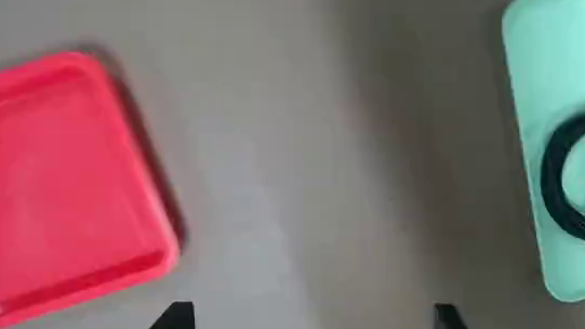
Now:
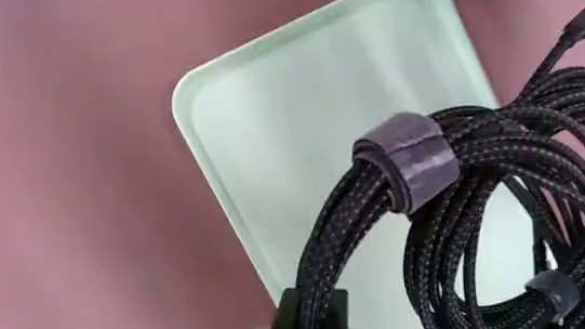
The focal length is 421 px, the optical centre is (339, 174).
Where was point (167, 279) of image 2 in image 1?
[452, 154]
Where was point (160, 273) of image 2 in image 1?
[449, 148]
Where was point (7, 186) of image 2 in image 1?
[359, 55]
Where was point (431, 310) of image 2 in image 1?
moved
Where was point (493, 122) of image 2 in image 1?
moved
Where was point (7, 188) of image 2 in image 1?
[359, 57]
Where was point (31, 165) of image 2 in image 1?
[381, 42]
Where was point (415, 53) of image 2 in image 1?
out of view
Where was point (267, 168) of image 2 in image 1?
[551, 84]
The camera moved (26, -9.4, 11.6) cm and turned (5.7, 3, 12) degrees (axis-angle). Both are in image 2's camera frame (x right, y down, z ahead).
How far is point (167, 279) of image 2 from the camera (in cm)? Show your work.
Match in image 1: (452, 154)
Lens distortion: small
Corrected for the turn = (452, 154) rotated by (-5.7, -3, -12) degrees = (426, 175)
Shift in x = 426 − 167 = 259 px
Pixels from centre = 426 − 339 = 87 px
Depth = (focal length × move right − pixels from centre × move ahead) ÷ shift = (421 × 26 − 87 × 11.6) ÷ 259 = (10946 − 1009.2) ÷ 259 = 9936.8 ÷ 259 = 38.4 cm
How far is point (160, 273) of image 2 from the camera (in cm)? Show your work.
Match in image 1: (449, 148)
Lens distortion: small
Corrected for the turn = (449, 148) rotated by (-5.7, -3, -12) degrees = (422, 170)
Shift in x = 422 − 160 = 262 px
Pixels from centre = 422 − 339 = 83 px
Depth = (focal length × move right − pixels from centre × move ahead) ÷ shift = (421 × 26 − 83 × 11.6) ÷ 262 = (10946 − 962.8) ÷ 262 = 9983.2 ÷ 262 = 38.1 cm
